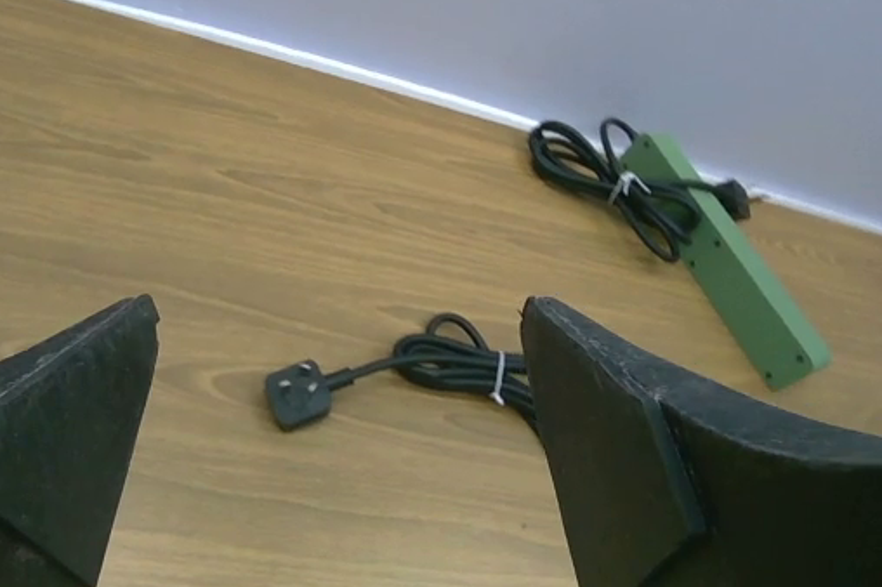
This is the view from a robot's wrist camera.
From where this photo was taken, how far away is the white strip seen at 304,59? Tell me briefly.
Answer: Approximately 61.5 centimetres.
Looking at the picture, what's the actual width of the plug seen at 297,391? Answer in a sentence.
Answer: I'd put it at 3.7 centimetres.
What's the z-distance of the plug seen at 297,391 from the camera? Tell me briefly.
Answer: Around 40.2 centimetres.
